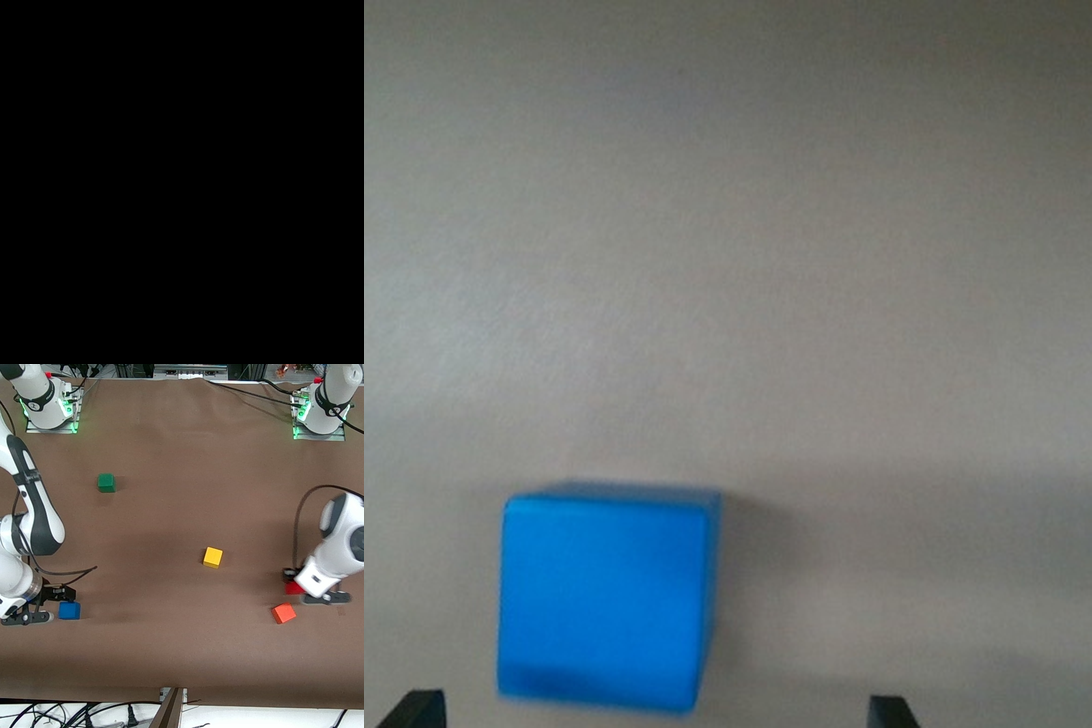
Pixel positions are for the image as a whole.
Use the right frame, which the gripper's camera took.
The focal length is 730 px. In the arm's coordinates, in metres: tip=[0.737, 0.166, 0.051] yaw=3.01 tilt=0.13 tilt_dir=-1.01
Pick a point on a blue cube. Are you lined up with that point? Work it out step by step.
Blue cube: pixel (609, 598)
Spot straight below the gripper: (669, 700)
Error right in the picture ≈ -0.014 m
Error up in the picture ≈ 0.024 m
Picture right, in the arm's axes = (cos(yaw), sin(yaw)) = (cos(3.01), sin(3.01)) = (-0.991, 0.131)
Picture up, in the arm's axes = (-sin(yaw), cos(yaw)) = (-0.131, -0.991)
Move = error right × picture right + error up × picture up = -0.014 × (-0.991, 0.131) + 0.024 × (-0.131, -0.991) = (0.011, -0.026) m
New position = tip + move = (0.737, 0.166) + (0.011, -0.026) = (0.748, 0.140) m
Length of the move = √(0.011² + (-0.026)²) = 0.028 m
Lined up (within 0.02 m)? 0.028 ≥ 0.02, so no
